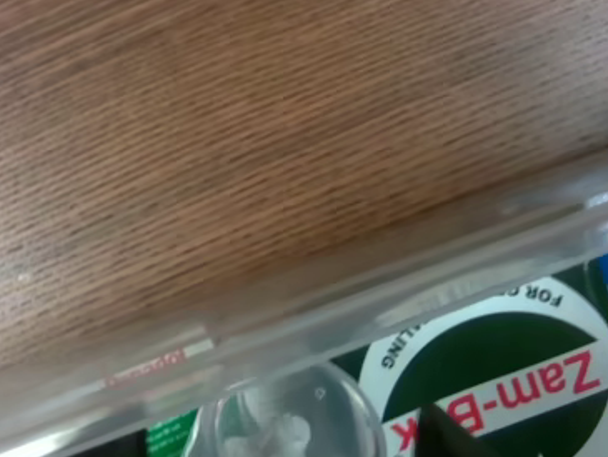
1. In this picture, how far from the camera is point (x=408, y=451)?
139 millimetres, roughly.
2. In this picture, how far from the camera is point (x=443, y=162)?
178 millimetres, roughly.
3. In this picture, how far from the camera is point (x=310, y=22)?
170 millimetres, roughly.
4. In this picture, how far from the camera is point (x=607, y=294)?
143 millimetres, roughly.
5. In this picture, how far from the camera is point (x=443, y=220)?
179 millimetres, roughly.
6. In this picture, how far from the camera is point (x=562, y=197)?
182 millimetres, roughly.
